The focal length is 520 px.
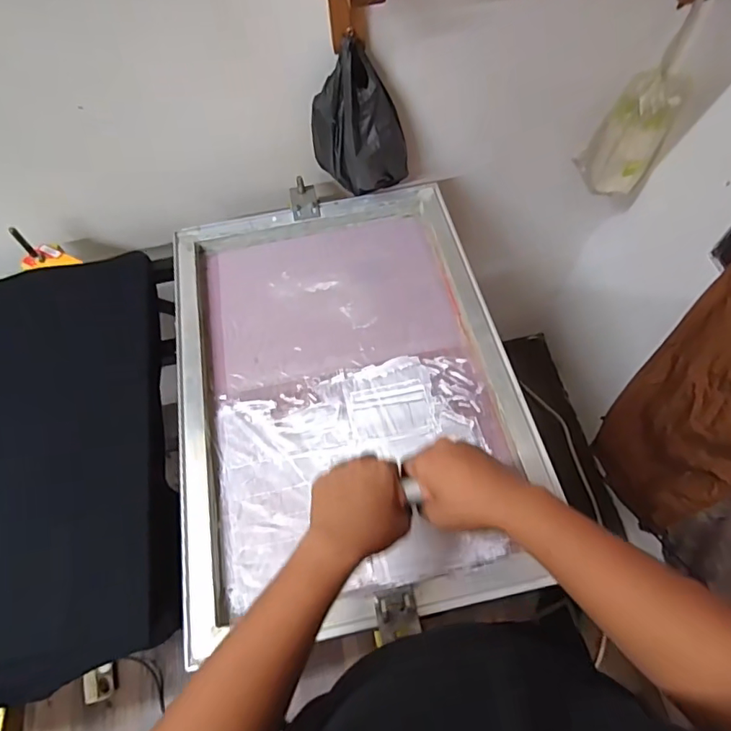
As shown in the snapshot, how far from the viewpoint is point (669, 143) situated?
37.52 inches

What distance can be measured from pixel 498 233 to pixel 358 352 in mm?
852

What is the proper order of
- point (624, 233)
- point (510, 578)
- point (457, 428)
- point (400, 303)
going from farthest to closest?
1. point (624, 233)
2. point (400, 303)
3. point (457, 428)
4. point (510, 578)

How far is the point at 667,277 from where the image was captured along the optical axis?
41.75 inches

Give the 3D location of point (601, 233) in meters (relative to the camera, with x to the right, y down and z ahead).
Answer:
(0.570, -0.318, 1.245)

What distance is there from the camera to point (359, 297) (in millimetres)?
824

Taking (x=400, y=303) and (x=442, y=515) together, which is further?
(x=400, y=303)

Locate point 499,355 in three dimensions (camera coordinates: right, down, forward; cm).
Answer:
(18.9, -1.4, 72.7)

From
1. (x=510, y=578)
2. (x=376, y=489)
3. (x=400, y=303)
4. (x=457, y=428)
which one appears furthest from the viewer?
(x=400, y=303)

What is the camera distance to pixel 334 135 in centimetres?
83.2

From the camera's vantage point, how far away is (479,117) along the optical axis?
115.6cm

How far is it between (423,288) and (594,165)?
1.710 feet

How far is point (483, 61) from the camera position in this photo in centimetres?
106.1

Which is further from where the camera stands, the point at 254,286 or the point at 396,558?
the point at 254,286

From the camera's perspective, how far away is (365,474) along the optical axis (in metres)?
0.51

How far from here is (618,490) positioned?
1.28 m

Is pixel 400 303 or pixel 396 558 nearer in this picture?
pixel 396 558

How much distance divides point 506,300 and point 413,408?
105.6 centimetres

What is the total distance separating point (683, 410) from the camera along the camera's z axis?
1.01 metres

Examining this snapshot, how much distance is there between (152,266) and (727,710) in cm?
93.3

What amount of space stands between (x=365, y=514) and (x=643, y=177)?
93.6cm

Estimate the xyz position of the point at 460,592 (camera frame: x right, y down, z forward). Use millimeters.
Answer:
(108, 258, 586)

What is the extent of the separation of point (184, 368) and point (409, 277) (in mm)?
375
